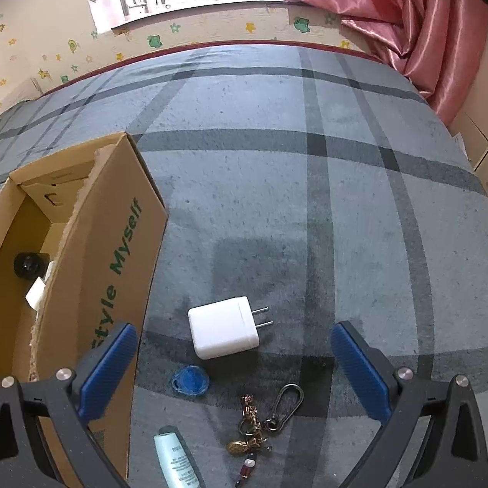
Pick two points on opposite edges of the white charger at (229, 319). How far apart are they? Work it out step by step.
Real size ~ 4.3 cm
Opposite edges: (225, 300), (238, 352)
Apparent size = sqrt((238 - 225)**2 + (352 - 300)**2) = 54 px
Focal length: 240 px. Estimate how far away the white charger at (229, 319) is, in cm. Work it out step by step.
Distance from the camera = focal length * real size / apparent size = 240 * 4.3 / 54 = 19.1 cm
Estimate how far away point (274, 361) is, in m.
0.178
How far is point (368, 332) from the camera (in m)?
0.178
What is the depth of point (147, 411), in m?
0.164
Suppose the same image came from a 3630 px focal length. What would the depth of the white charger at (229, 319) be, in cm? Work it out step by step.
Distance from the camera = focal length * real size / apparent size = 3630 * 4.3 / 54 = 289.1 cm
